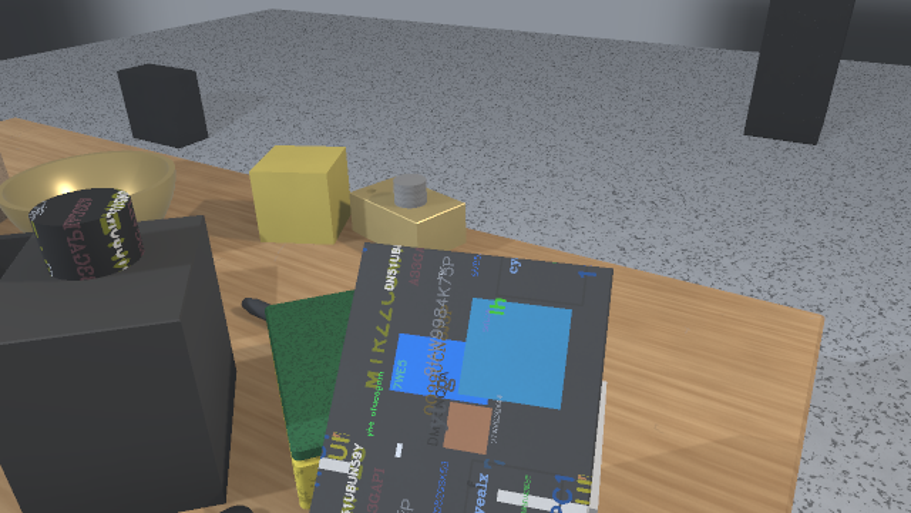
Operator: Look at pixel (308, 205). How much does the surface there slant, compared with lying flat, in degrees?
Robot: 90°
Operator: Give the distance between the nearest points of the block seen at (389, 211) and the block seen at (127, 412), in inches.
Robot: 5 inches
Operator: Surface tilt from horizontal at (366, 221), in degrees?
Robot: 90°
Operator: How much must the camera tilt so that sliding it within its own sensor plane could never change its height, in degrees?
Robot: 62°
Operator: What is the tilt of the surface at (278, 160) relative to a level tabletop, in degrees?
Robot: 0°
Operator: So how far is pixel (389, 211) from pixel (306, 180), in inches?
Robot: 2 inches
